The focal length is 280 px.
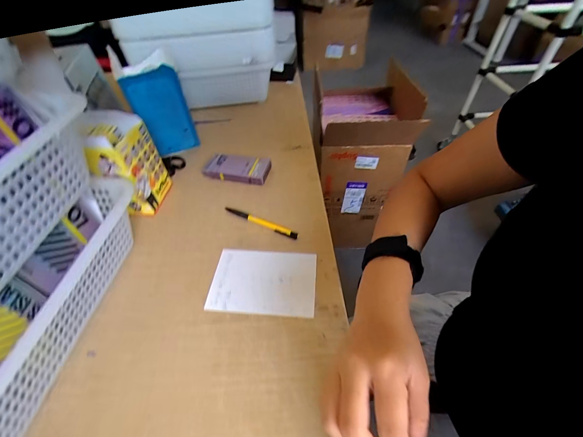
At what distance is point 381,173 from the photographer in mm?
998

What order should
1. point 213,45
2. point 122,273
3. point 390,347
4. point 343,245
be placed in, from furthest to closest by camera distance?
point 343,245 > point 213,45 > point 122,273 > point 390,347

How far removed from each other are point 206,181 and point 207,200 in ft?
0.169

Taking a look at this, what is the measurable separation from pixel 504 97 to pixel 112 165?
2.037 meters

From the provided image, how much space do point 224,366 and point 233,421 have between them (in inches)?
2.22

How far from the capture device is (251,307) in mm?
372

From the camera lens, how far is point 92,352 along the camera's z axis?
0.343 meters

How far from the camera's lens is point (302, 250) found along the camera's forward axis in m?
0.435

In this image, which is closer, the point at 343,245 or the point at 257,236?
the point at 257,236

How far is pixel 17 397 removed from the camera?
0.866ft

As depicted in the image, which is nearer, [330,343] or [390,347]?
[390,347]

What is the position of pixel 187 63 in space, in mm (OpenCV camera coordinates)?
(-304, -453, 819)

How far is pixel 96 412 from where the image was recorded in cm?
30.1

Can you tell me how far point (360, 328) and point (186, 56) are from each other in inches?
32.71

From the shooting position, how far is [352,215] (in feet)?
3.723

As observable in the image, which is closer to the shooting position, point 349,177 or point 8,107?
point 8,107

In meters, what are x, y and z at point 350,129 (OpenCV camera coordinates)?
(0.171, -0.259, 0.814)

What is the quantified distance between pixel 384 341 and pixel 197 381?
0.226m

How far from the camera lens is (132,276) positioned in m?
0.420

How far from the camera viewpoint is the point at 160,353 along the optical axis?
0.340 m

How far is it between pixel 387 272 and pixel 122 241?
1.195 ft

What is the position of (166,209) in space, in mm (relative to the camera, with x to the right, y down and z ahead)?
(-224, -15, 501)

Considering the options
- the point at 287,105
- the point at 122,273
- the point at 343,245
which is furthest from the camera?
the point at 343,245
